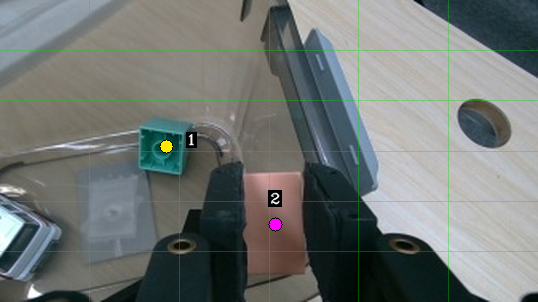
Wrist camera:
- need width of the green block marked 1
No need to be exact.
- The green block marked 1 has a width of 0.03 m.
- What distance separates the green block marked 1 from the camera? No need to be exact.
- The green block marked 1 sits 0.25 m from the camera.
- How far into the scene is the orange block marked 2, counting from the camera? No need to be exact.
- Looking through the camera, the orange block marked 2 is about 0.11 m away.
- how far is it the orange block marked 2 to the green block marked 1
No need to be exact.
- Straight-line distance, the orange block marked 2 to the green block marked 1: 0.16 m.
